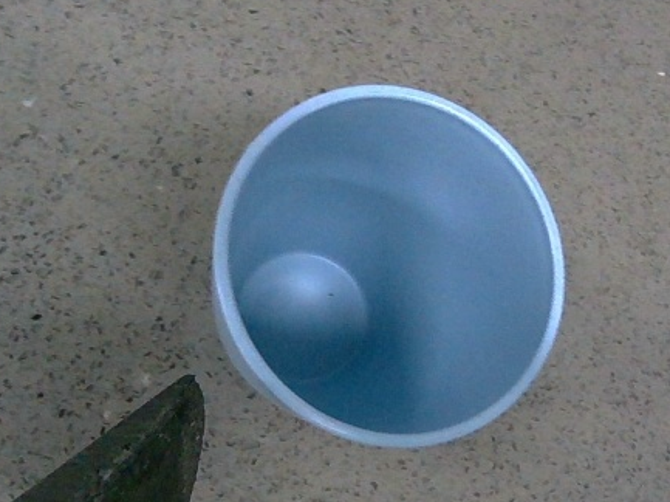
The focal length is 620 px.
Along the gripper's pointing direction, the cup at <393, 267> lies ahead of the fingertips by 104 mm.
I need to move sideways to line up with the cup at <393, 267>, and the move is 12 mm to the left.
